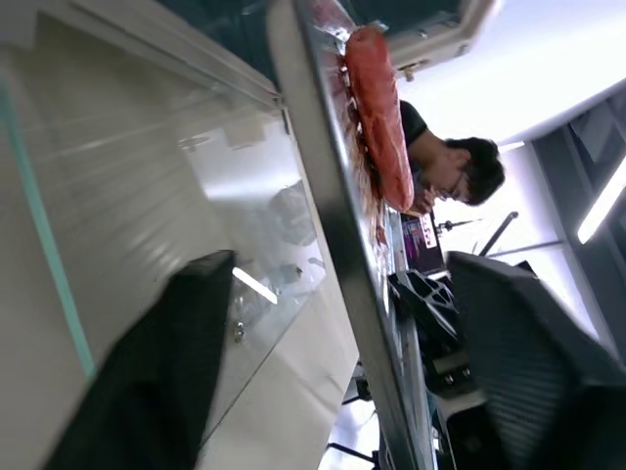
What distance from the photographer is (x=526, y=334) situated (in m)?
0.07

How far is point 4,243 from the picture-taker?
0.11 meters

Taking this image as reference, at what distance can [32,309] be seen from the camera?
0.12m

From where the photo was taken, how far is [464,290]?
0.09m

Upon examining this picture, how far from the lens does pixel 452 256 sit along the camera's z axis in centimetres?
9.6

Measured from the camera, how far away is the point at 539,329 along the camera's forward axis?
64 mm

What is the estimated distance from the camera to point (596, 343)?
0.06 meters

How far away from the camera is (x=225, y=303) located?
0.09 meters
